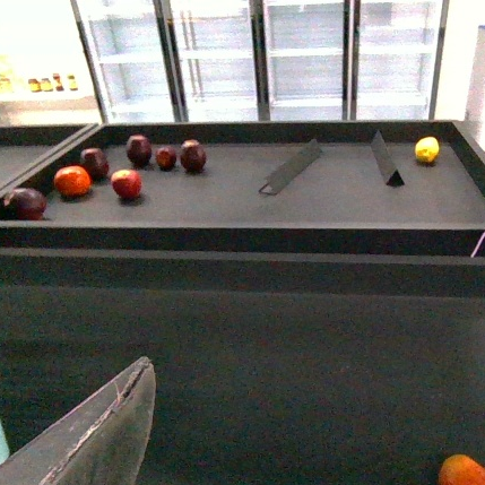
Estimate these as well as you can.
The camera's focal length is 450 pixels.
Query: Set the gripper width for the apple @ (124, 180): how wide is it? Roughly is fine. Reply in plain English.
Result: About 7 centimeters.
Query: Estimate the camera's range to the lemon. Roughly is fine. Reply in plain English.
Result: Estimated at 130 centimeters.
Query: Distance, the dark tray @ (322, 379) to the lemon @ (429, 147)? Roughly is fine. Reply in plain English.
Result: Just about 90 centimeters.
